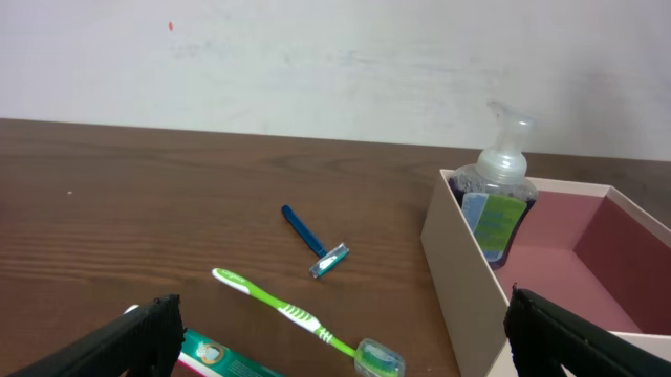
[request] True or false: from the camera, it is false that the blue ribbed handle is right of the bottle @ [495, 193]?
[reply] true
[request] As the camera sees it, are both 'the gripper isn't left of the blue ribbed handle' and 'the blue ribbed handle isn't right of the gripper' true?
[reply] yes
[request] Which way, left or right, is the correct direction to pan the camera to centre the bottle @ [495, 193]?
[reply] right
